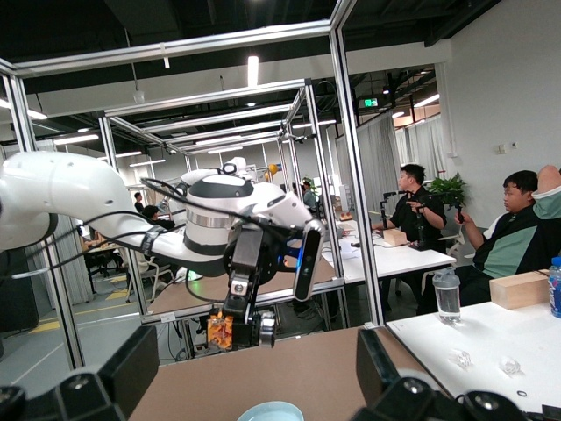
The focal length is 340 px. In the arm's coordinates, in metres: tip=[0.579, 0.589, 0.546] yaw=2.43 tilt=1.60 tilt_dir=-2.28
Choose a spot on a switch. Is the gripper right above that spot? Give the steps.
Switch: pixel (241, 329)
Going straight down, the gripper lands: below the image
Gap right in the image ≈ -0.068 m
Gap up in the image ≈ 0.310 m
Image right, in the arm's axes = (cos(yaw), sin(yaw)) = (cos(2.43), sin(2.43)) = (-0.757, 0.653)
Image up, in the arm's axes = (-sin(yaw), cos(yaw)) = (-0.653, -0.757)
Move = gap right × image right + gap up × image up = -0.068 × (-0.757, 0.653) + 0.310 × (-0.653, -0.757) = (-0.151, -0.279) m
Goal = tip + move = (0.579, 0.589) + (-0.151, -0.279) = (0.428, 0.310) m
Length of the move = √((-0.151)² + (-0.279)²) = 0.317 m
Lined up (within 0.02 m)? 0.317 ≥ 0.02, so no
